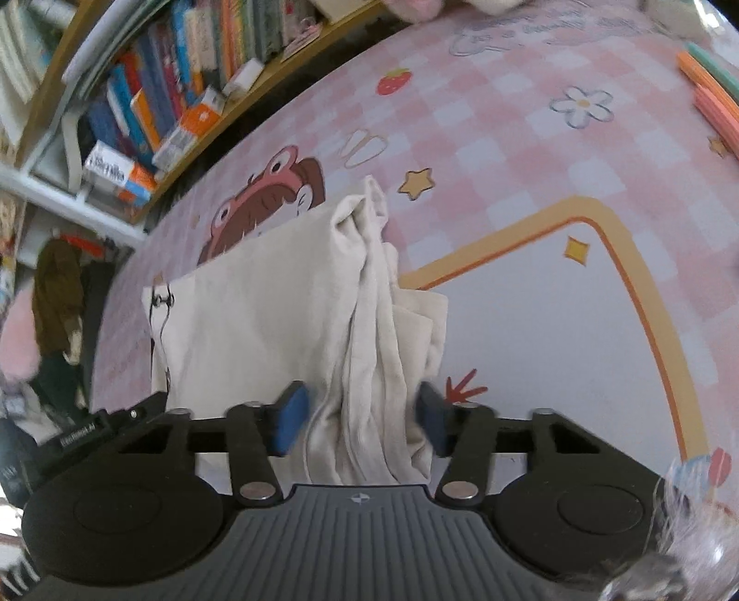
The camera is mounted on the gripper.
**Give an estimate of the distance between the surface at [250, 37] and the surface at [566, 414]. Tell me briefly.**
Just about 536 millimeters.

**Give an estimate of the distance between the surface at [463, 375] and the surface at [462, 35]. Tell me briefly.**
Just about 301 millimeters.

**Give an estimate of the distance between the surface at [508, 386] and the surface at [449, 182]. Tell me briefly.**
Just about 125 millimeters.

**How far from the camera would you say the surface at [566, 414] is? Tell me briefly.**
123 millimeters or so.

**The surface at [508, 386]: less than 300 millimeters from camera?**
Yes

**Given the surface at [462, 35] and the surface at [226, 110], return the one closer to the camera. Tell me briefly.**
The surface at [462, 35] is closest.

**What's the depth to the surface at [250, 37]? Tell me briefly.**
355 millimeters, roughly.

